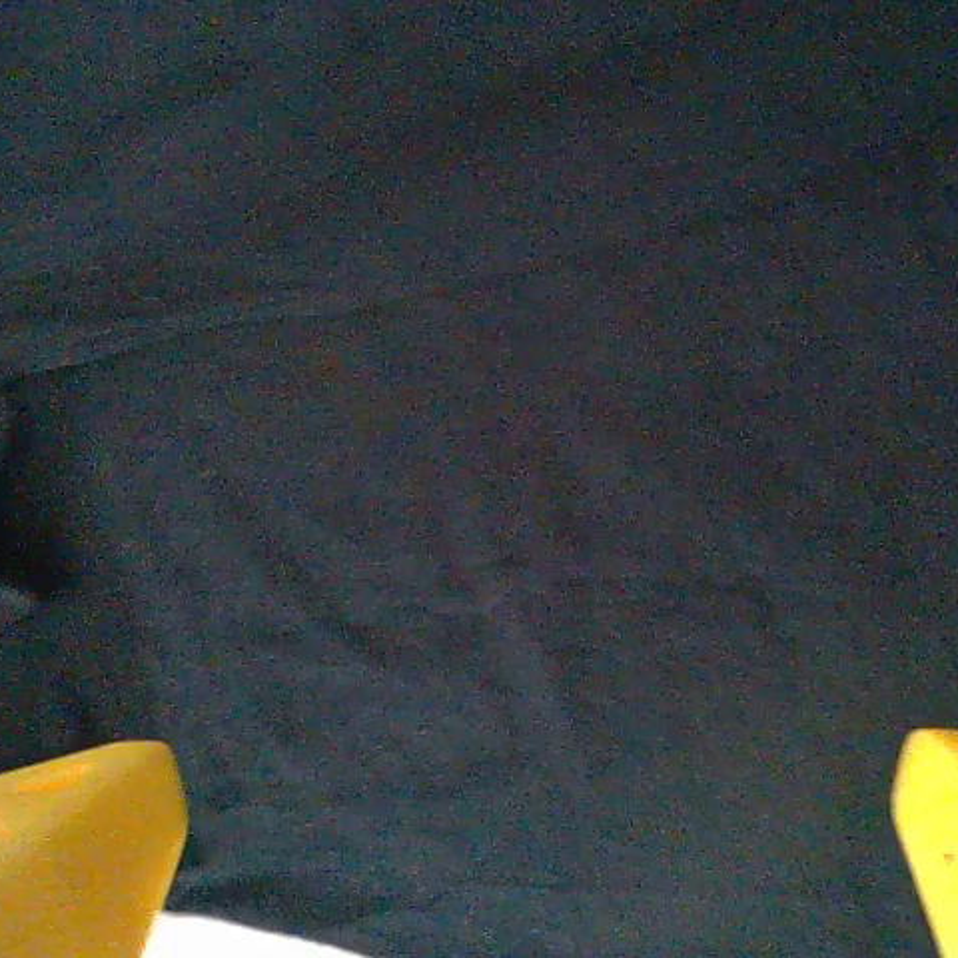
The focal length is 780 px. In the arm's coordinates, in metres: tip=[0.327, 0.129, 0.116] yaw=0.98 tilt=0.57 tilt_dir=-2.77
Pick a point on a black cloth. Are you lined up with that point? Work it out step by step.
Black cloth: pixel (553, 424)
Where the gripper would land: (736, 582)
Gap right in the image ≈ -0.044 m
Gap up in the image ≈ 0.037 m
Image right, in the arm's axes = (cos(yaw), sin(yaw)) = (cos(0.98), sin(0.98)) = (0.557, 0.830)
Image up, in the arm's axes = (-sin(yaw), cos(yaw)) = (-0.830, 0.557)
Move = gap right · image right + gap up · image up = -0.044 · (0.557, 0.830) + 0.037 · (-0.830, 0.557) = (-0.055, -0.016) m
Target = tip + move = (0.327, 0.129) + (-0.055, -0.016) = (0.272, 0.113) m
Length of the move = √((-0.055)² + (-0.016)²) = 0.057 m
Lined up (within 0.02 m)? 0.057 ≥ 0.02, so no
